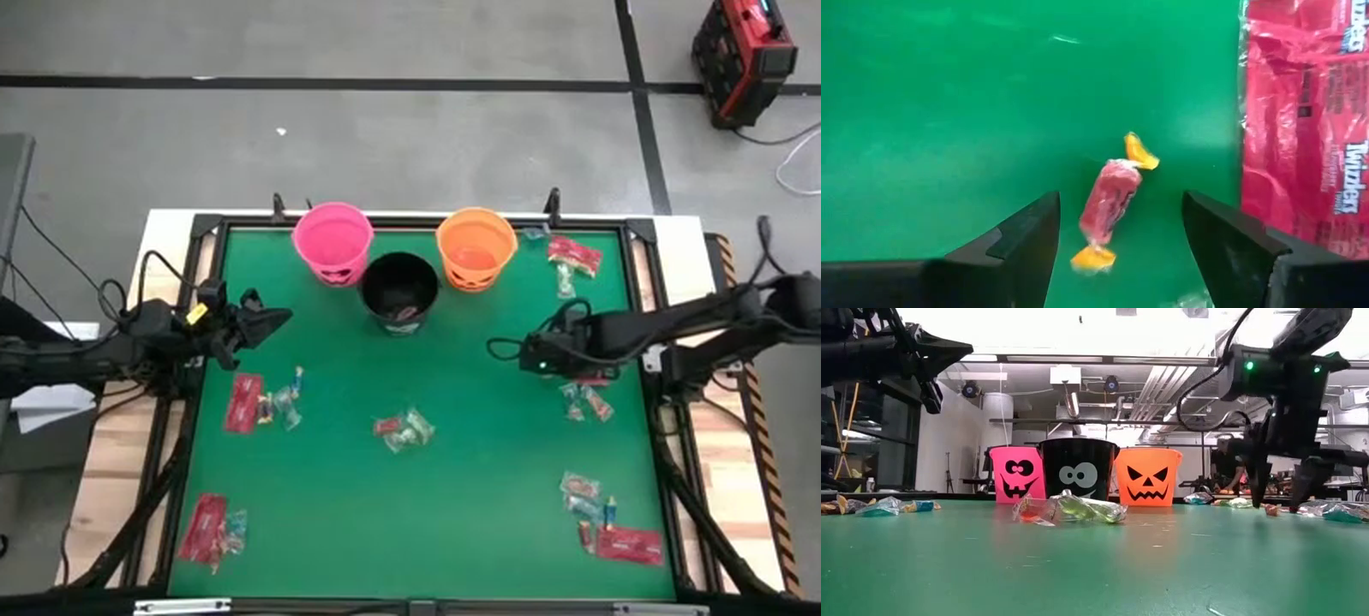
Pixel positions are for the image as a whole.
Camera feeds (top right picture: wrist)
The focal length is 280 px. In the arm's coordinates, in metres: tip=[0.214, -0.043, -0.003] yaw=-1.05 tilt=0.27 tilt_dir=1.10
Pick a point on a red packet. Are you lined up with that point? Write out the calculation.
Red packet: at (1304, 128)
Spot straight below the gripper: (1126, 201)
Gap right in the picture ≈ 0.066 m
Gap up in the picture ≈ 0.029 m
Picture right, in the arm's axes = (cos(yaw), sin(yaw)) = (cos(-1.05), sin(-1.05)) = (0.498, -0.867)
Picture up, in the arm's axes = (-sin(yaw), cos(yaw)) = (0.867, 0.498)
Move = gap right · picture right + gap up · picture up = 0.066 · (0.498, -0.867) + 0.029 · (0.867, 0.498) = (0.058, -0.043) m
Goal = tip + move = (0.214, -0.043) + (0.058, -0.043) = (0.272, -0.086) m
Distance to move = √(0.058² + (-0.043)²) = 0.072 m
Lined up (within 0.02 m)? 0.072 ≥ 0.02, so no
